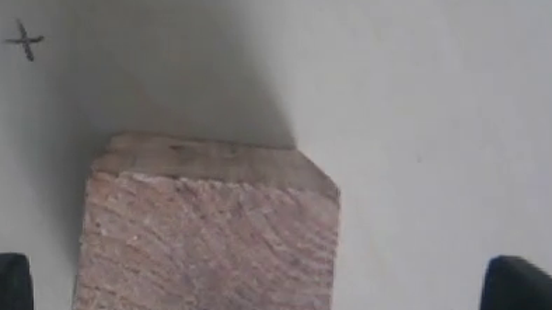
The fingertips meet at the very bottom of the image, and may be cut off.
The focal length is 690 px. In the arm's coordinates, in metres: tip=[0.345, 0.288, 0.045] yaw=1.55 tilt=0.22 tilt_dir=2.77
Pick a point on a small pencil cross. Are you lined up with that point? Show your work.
Small pencil cross: pixel (24, 38)
Where the gripper would land: (247, 272)
Offset right in the picture ≈ -0.052 m
Offset up in the picture ≈ 0.041 m
Picture right, in the arm's axes = (cos(yaw), sin(yaw)) = (cos(1.55), sin(1.55)) = (0.021, 1.000)
Picture up, in the arm's axes = (-sin(yaw), cos(yaw)) = (-1.000, 0.021)
Move = offset right × picture right + offset up × picture up = -0.052 × (0.021, 1.000) + 0.041 × (-1.000, 0.021) = (-0.042, -0.051) m
New position = tip + move = (0.345, 0.288) + (-0.042, -0.051) = (0.303, 0.237) m
Distance to move = √((-0.042)² + (-0.051)²) = 0.066 m
Lined up (within 0.02 m)? 0.066 ≥ 0.02, so no
